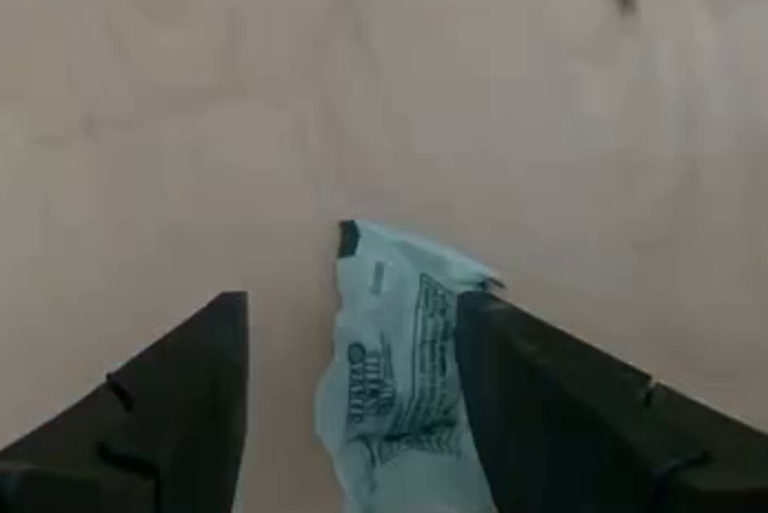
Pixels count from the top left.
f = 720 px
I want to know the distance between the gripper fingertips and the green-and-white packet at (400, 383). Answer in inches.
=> That's about 0.6 in.
